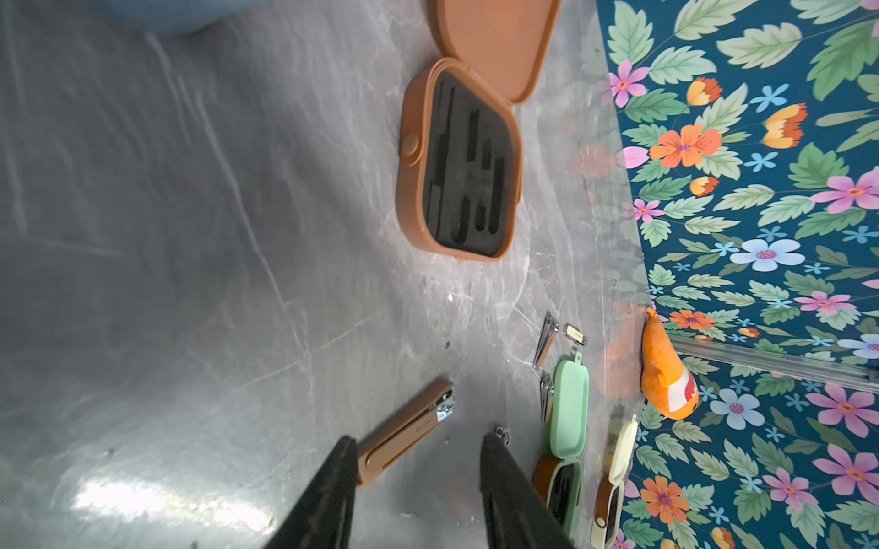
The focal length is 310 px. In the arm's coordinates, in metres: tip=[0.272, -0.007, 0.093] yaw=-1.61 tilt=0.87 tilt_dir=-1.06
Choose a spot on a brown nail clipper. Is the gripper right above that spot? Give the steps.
Brown nail clipper: at (406, 428)
Going straight down, the gripper lands at: (307, 379)
Offset right in the image ≈ 0.057 m
Offset up in the image ≈ -0.043 m
Image right, in the arm's axes = (cos(yaw), sin(yaw)) = (cos(-1.61), sin(-1.61)) = (-0.039, -0.999)
Image up, in the arm's axes = (-sin(yaw), cos(yaw)) = (0.999, -0.039)
Move = offset right × image right + offset up × image up = 0.057 × (-0.039, -0.999) + (-0.043) × (0.999, -0.039) = (-0.045, -0.055) m
New position = tip + move = (0.272, -0.007) + (-0.045, -0.055) = (0.227, -0.062) m
Distance to move = √((-0.045)² + (-0.055)²) = 0.071 m
Lined up (within 0.02 m)? 0.071 ≥ 0.02, so no
